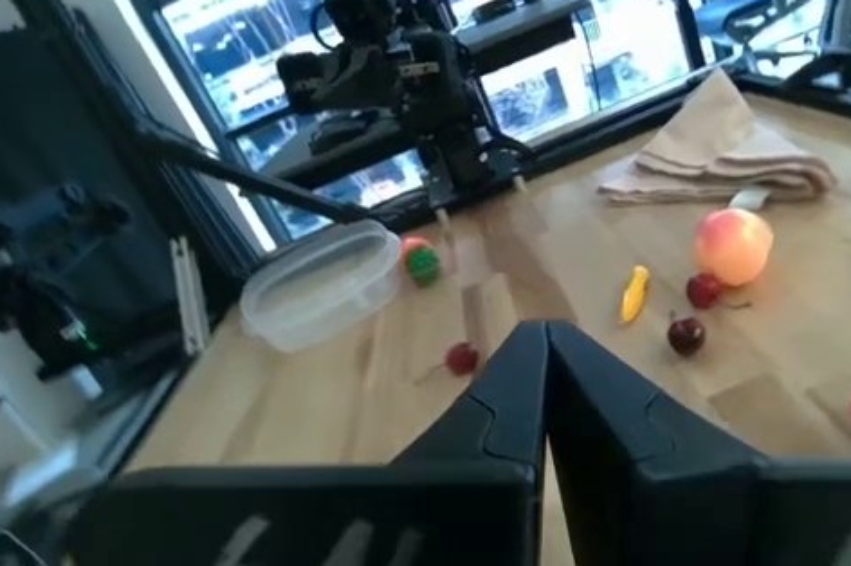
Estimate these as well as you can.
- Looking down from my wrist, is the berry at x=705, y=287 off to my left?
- no
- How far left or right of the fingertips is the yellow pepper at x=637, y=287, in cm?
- 9.4 cm right
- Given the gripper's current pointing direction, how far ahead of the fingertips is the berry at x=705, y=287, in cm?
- 25.4 cm
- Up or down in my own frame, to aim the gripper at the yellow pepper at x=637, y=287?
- down
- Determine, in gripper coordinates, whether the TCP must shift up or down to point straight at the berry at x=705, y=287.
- down
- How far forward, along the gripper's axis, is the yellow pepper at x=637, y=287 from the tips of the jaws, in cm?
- 29.1 cm
